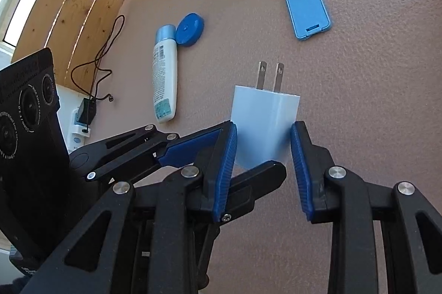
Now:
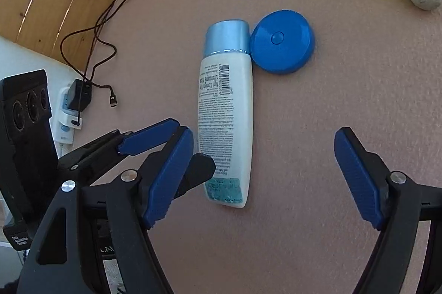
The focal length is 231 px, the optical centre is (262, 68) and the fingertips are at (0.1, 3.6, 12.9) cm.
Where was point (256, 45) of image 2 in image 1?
[177, 34]
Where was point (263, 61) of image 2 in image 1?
[180, 41]
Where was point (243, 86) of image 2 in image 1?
[170, 53]
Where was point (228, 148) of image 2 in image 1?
[163, 83]
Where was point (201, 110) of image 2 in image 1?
[152, 71]
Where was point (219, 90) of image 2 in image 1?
[159, 58]
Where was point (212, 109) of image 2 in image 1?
[156, 68]
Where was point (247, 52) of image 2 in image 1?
[173, 38]
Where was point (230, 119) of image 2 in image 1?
[164, 69]
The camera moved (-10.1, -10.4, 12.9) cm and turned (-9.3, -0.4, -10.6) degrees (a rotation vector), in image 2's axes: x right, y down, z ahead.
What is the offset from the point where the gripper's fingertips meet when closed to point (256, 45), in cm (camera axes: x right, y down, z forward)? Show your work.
In image 1: (177, 34)
Lens distortion: too large to triangulate
Estimated depth ≈ 17.8 cm
Right of the camera = (x − centre x) × depth ÷ focal length = (256 − 262) × 17.8 ÷ 231 = -0.5 cm
Down from the camera = (y − centre y) × depth ÷ focal length = (45 − 68) × 17.8 ÷ 231 = -1.8 cm
Offset = (right, down, depth) − fingertips = (-0.5, -1.8, 17.8) − (0.1, 3.6, 12.9) = (-0.6, -5.4, 4.9) cm
Between the fingers? no
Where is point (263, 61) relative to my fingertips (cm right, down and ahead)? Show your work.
In image 1: (180, 41)
Lens distortion: too large to triangulate
Estimated depth ≈ 17.2 cm
Right of the camera = (x − centre x) × depth ÷ focal length = (263 − 262) × 17.2 ÷ 231 = 0.1 cm
Down from the camera = (y − centre y) × depth ÷ focal length = (61 − 68) × 17.2 ÷ 231 = -0.5 cm
Offset = (right, down, depth) − fingertips = (0.1, -0.5, 17.2) − (0.1, 3.6, 12.9) = (0.0, -4.1, 4.3) cm
Between the fingers? no
